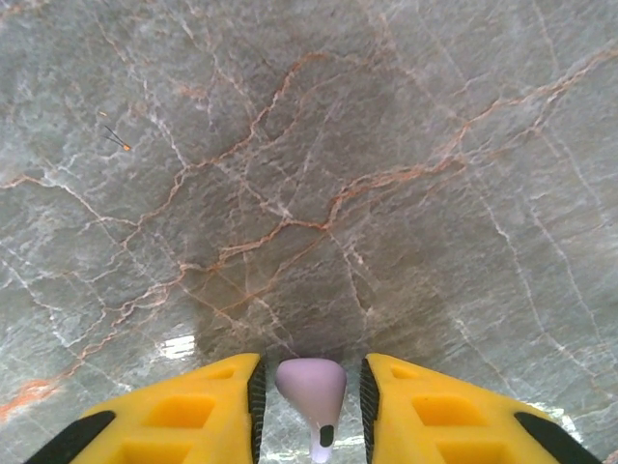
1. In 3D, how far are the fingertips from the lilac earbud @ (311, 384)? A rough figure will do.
Something like 1 cm.
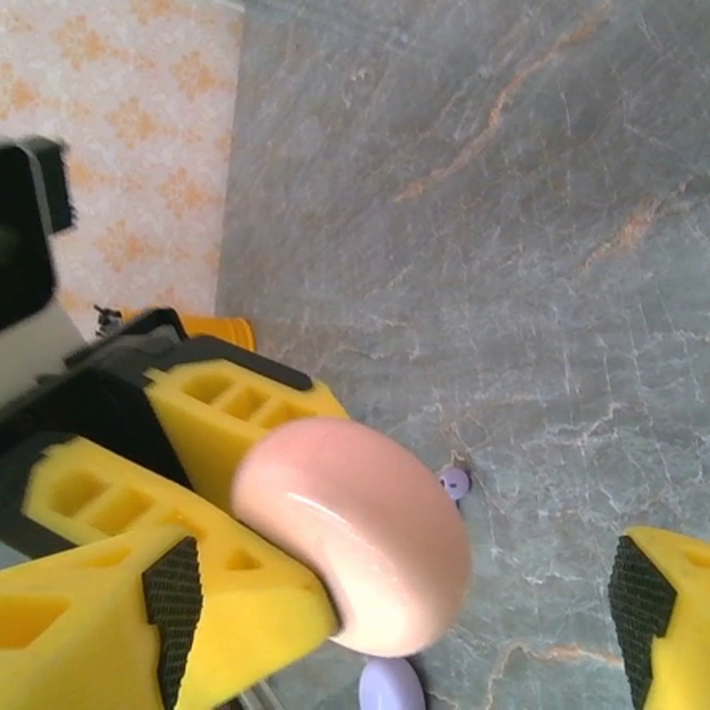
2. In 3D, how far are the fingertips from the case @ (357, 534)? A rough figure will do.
Something like 1 cm.
